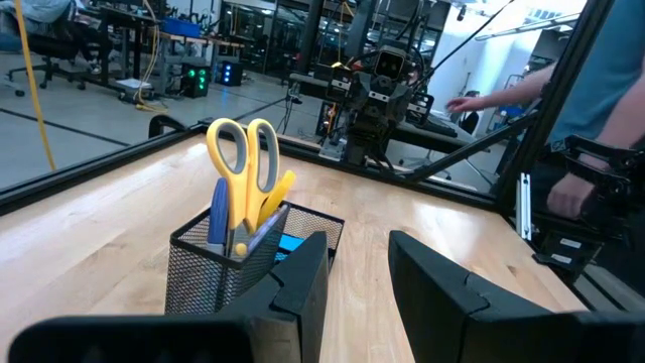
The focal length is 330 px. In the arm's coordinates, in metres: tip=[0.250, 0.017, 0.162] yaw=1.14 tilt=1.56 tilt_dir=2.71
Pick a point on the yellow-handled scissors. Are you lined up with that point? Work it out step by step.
Yellow-handled scissors: pixel (247, 195)
Spot straight below the gripper: below the image
Offset right in the image ≈ -0.062 m
Offset up in the image ≈ 0.156 m
Image right, in the arm's axes = (cos(yaw), sin(yaw)) = (cos(1.14), sin(1.14)) = (0.418, 0.909)
Image up, in the arm's axes = (-sin(yaw), cos(yaw)) = (-0.909, 0.418)
Move = offset right · image right + offset up · image up = -0.062 · (0.418, 0.909) + 0.156 · (-0.909, 0.418) = (-0.168, 0.009) m
New position = tip + move = (0.250, 0.017) + (-0.168, 0.009) = (0.082, 0.026) m
Distance to move = √((-0.168)² + 0.009²) = 0.168 m
Lined up (within 0.02 m)? 0.168 ≥ 0.02, so no
